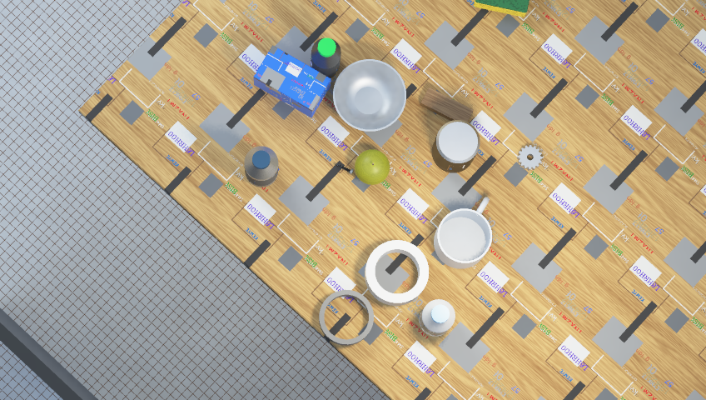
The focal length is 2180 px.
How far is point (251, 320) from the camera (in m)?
4.612
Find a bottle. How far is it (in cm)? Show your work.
Location: (261, 166)
Opposite edges: (245, 166), (277, 166)
Size in pixels = 277 - 245 = 32 px
Actual size ≈ 5.4 cm
Distance = focal length × actual size / size in pixels = 2180 × 5.4 / 32 = 367.9 cm
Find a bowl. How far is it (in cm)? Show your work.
Location: (370, 95)
Opposite edges: (333, 95), (405, 95)
Size in pixels = 405 - 333 = 72 px
Actual size ≈ 12.4 cm
Distance = focal length × actual size / size in pixels = 2180 × 12.4 / 72 = 375.4 cm
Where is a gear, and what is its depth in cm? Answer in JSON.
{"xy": [533, 154], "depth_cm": 375.2}
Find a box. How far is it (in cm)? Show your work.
Location: (291, 81)
Opposite edges: (261, 64), (322, 99)
Size in pixels = √((322 - 261)² + (99 - 64)²) = 70 px
Actual size ≈ 11.9 cm
Distance = focal length × actual size / size in pixels = 2180 × 11.9 / 70 = 370.6 cm
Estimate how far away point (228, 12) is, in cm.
378.7
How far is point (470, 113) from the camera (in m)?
3.755
